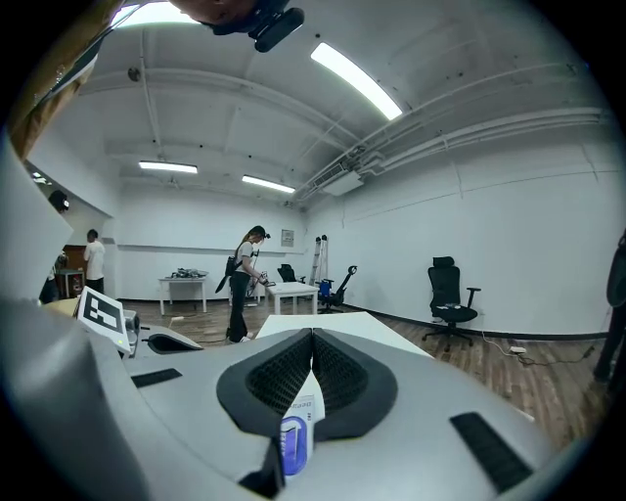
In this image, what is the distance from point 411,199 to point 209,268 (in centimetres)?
480.0

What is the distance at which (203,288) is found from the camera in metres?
2.656

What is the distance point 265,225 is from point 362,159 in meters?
3.119

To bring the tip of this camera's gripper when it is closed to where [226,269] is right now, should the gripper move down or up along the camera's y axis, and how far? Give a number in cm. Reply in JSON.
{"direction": "down", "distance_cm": 15.5}

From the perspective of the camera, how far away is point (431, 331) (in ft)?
5.871

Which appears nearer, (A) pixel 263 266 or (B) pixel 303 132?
(B) pixel 303 132

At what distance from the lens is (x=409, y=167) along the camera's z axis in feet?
7.494

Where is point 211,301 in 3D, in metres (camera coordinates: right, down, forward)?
(-2.663, 1.243, 3.328)

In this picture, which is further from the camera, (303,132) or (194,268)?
(194,268)

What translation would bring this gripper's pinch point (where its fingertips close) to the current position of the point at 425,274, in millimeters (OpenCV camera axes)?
(1871, 276, 1970)

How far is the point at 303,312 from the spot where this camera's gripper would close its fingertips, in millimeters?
3178

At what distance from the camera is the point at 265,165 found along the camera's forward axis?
305.3 centimetres

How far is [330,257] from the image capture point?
4005 mm

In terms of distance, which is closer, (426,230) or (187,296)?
(426,230)

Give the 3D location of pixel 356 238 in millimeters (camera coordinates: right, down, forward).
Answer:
(1003, -376, 3316)

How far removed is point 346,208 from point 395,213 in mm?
1328

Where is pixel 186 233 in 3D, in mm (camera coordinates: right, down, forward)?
(-3218, -539, 3040)

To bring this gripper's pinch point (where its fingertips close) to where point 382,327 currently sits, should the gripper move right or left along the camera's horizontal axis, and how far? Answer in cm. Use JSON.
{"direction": "right", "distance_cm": 35.2}

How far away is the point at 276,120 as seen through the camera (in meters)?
1.954

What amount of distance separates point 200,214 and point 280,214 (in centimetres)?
231.5

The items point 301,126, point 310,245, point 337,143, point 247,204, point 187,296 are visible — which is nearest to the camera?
point 301,126

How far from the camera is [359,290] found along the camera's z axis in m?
3.183

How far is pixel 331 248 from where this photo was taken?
13.141 ft

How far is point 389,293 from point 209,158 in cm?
468.4

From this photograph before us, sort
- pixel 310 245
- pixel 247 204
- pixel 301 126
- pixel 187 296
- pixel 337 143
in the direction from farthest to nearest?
1. pixel 310 245
2. pixel 247 204
3. pixel 187 296
4. pixel 337 143
5. pixel 301 126

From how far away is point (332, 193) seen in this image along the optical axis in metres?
3.414

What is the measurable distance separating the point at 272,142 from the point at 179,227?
9.964 ft
